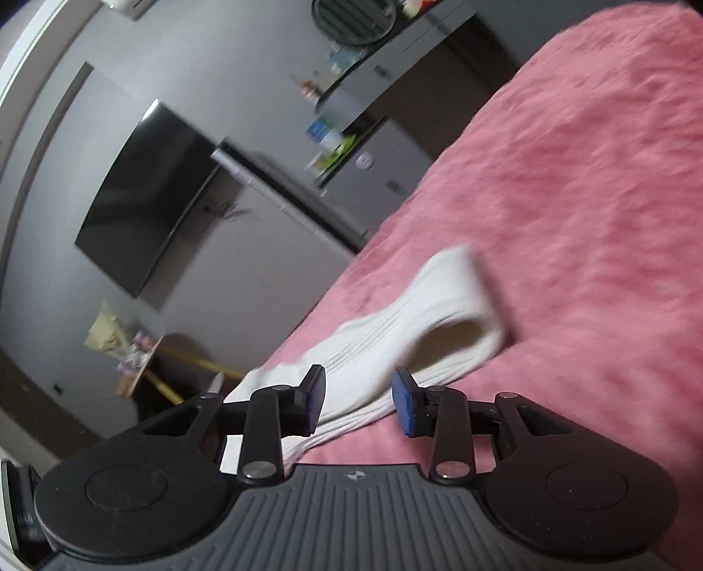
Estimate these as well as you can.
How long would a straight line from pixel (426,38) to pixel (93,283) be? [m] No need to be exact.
roughly 2.2 meters
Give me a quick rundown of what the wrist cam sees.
The view is tilted, with a black gripper along the bottom edge and a pink fuzzy blanket or cover filling the right side. A folded white cloth lies on the pink surface just past the fingers. Behind it are a grey-white wall with a dark screen and some pale drawer units with small items on top.
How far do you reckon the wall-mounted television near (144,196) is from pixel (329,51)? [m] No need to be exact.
roughly 1.2 meters
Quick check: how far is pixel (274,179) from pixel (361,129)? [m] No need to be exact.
roughly 0.4 meters
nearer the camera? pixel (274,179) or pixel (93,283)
pixel (274,179)
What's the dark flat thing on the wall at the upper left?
It's a black flat-screen television.
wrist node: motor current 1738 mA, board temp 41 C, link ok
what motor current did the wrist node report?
1738 mA
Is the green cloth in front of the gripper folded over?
There's a folded-over cloth in front of the gripper, but it's white, not green.
